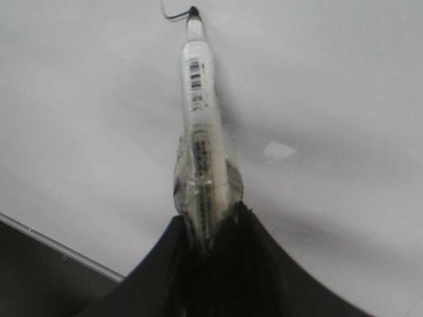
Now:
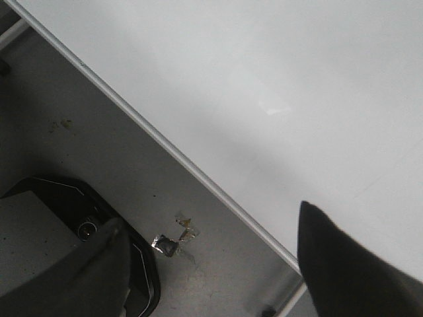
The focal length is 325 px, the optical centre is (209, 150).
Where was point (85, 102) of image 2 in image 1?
hidden
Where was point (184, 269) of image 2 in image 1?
out of view
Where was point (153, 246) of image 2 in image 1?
out of view
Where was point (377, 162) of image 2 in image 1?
[409, 284]
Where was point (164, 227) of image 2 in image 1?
out of view
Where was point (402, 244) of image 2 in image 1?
out of view
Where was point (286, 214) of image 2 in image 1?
out of view
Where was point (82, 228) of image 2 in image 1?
out of view
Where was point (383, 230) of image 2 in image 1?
out of view
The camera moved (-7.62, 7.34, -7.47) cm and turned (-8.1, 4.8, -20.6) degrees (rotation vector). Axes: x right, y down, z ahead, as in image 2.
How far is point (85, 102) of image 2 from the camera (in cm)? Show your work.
Same point in image 1: hidden, so can't triangulate
Depth by eye ≈ 111.5 cm
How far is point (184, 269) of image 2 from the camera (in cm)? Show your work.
Same point in image 1: out of view, so can't triangulate
Depth by eye ≈ 104.5 cm
